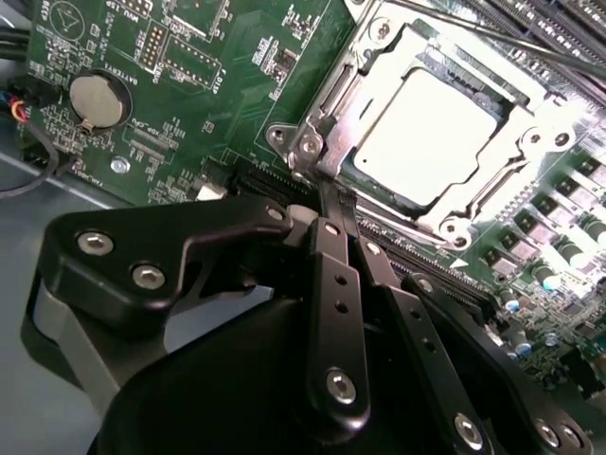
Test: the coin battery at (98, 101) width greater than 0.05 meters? No.
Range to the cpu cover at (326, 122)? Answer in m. Approx. 0.140 meters.
